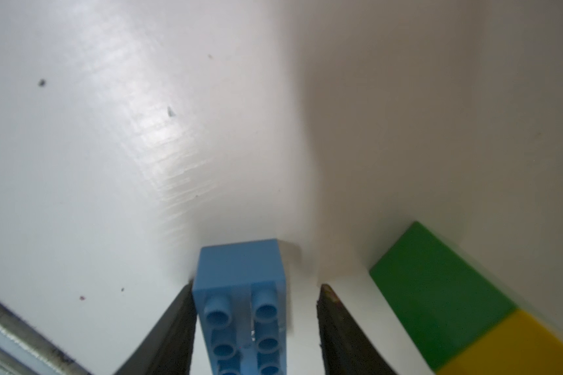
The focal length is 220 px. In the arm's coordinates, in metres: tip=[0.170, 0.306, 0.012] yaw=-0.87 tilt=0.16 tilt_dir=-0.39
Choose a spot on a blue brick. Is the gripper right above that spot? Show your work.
Blue brick: at (241, 264)
Going straight down, the gripper lands at: (256, 301)
Offset right in the picture ≈ -0.006 m
Offset up in the picture ≈ 0.025 m
Picture right, in the arm's axes = (cos(yaw), sin(yaw)) = (cos(-0.87), sin(-0.87)) = (0.645, -0.764)
Picture up, in the arm's axes = (-sin(yaw), cos(yaw)) = (0.764, 0.645)
Move = offset right × picture right + offset up × picture up = -0.006 × (0.645, -0.764) + 0.025 × (0.764, 0.645) = (0.015, 0.021) m
New position = tip + move = (0.170, 0.306) + (0.015, 0.021) = (0.185, 0.327) m
Length of the move = √(0.015² + 0.021²) = 0.026 m
Lined up (within 0.02 m)? 0.026 ≥ 0.02, so no
